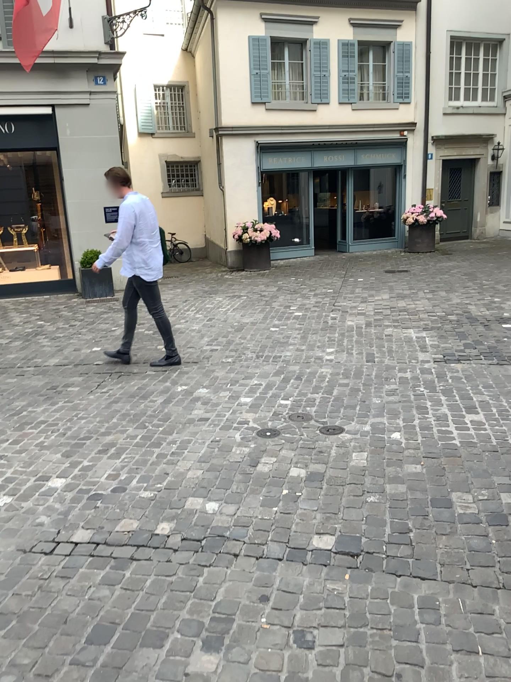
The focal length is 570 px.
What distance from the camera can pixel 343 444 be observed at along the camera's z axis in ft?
11.6

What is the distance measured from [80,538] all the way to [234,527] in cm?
75

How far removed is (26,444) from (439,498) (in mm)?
2618

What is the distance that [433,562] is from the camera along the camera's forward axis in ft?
8.02

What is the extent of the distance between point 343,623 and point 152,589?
31.4 inches

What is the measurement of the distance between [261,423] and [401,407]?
102cm

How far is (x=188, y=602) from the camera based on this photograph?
7.45 feet

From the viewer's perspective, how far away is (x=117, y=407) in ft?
14.3

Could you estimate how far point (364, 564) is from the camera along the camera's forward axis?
2.45 meters

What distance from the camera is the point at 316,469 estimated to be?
3256 millimetres

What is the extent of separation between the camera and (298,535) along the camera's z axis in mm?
2678

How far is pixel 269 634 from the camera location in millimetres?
2072

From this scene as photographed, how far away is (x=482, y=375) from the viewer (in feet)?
15.2

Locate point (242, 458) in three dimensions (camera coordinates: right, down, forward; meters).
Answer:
(-0.07, 0.75, 3.44)

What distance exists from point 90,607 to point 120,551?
1.24 feet

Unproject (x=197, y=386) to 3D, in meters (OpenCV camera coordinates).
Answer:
(-0.48, 0.44, 4.76)

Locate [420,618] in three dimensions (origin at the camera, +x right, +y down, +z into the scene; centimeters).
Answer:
(62, 106, 213)
